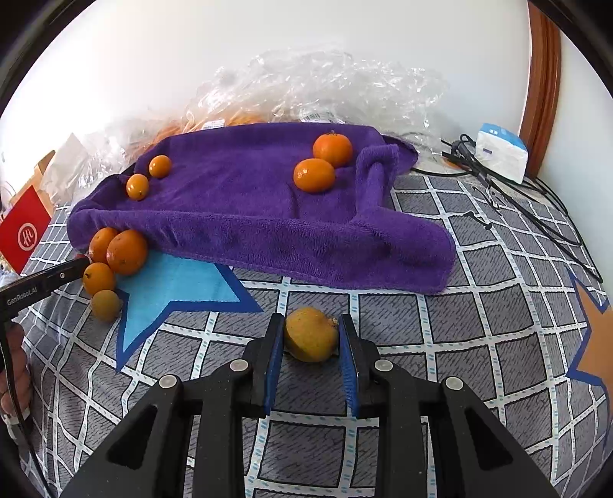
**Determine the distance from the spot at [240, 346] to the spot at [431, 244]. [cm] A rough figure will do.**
The vector from the spot at [240, 346] to the spot at [431, 244] has a length of 12 cm.

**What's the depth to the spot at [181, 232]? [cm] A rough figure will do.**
Along the camera's viewing axis, the spot at [181, 232] is 15 cm out.

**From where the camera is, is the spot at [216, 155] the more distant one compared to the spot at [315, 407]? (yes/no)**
Yes.

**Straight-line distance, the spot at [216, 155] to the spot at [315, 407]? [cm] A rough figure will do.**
The segment joining the spot at [216, 155] and the spot at [315, 407] has a length of 32 cm.

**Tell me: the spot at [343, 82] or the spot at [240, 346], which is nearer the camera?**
In the comparison between the spot at [343, 82] and the spot at [240, 346], the closer to the camera is the spot at [240, 346].

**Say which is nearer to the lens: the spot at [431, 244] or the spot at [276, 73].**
Of the two, the spot at [431, 244] and the spot at [276, 73], the one nearest the camera is the spot at [431, 244].

